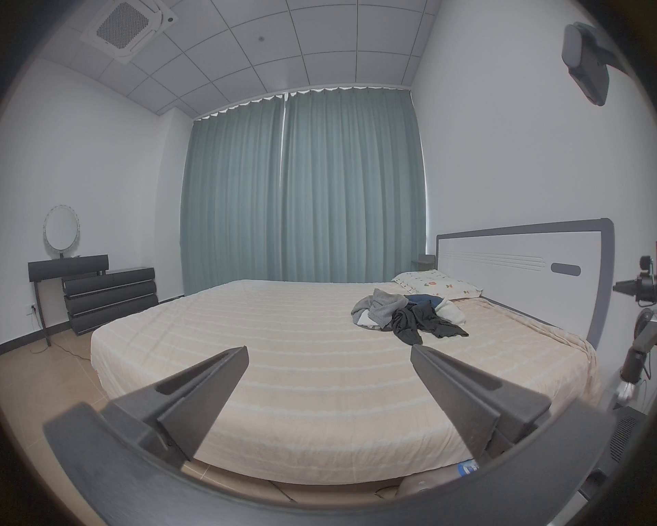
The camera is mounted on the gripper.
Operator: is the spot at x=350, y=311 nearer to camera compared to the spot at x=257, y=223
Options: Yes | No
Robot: Yes
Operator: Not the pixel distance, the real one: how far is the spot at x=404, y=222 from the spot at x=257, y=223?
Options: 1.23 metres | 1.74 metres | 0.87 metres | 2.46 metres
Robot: 1.74 metres
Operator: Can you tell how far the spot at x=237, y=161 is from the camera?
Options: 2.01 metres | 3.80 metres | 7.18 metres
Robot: 2.01 metres
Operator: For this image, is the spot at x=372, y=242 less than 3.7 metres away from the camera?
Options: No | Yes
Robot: Yes
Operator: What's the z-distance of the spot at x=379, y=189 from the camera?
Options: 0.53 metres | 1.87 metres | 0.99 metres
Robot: 1.87 metres
